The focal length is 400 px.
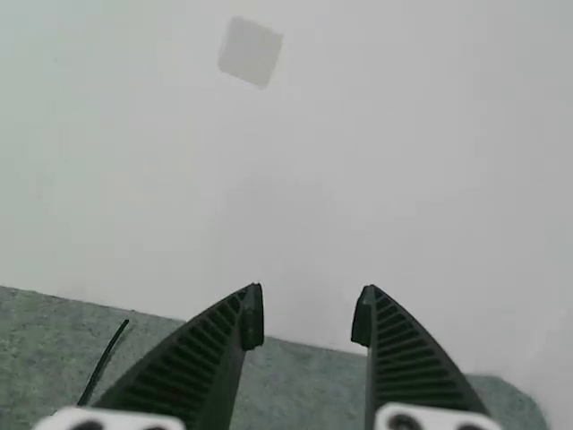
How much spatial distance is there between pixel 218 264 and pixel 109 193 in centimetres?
15.4

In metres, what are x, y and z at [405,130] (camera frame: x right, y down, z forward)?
(0.127, -0.098, 0.464)

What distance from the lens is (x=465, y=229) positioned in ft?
1.71

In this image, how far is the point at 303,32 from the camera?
416 millimetres

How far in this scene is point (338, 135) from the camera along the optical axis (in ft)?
1.51

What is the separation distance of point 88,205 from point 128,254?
75mm

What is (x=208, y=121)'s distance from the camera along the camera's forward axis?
44.4 cm

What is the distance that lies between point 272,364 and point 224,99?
1.066ft

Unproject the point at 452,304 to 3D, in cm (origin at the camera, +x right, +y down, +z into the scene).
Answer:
(22.0, 12.3, 56.3)

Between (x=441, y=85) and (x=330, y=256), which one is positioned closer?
(x=441, y=85)

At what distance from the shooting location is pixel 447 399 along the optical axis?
0.08m

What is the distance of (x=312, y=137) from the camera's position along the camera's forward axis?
0.46 meters

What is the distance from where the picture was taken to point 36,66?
1.349 feet

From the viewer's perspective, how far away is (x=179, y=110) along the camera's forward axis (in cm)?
43.7

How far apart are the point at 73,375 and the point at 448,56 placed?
51.2cm

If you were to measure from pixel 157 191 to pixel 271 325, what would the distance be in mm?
238

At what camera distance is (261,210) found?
0.49 metres

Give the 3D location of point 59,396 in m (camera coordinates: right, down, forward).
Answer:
(-0.223, 0.171, 0.383)

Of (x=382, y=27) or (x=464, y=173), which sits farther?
(x=464, y=173)

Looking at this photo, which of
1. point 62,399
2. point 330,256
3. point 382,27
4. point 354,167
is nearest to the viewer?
point 62,399

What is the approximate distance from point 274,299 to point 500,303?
0.32 metres

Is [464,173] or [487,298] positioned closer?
[464,173]

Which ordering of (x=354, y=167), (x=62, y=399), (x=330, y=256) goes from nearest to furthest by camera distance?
(x=62, y=399) < (x=354, y=167) < (x=330, y=256)
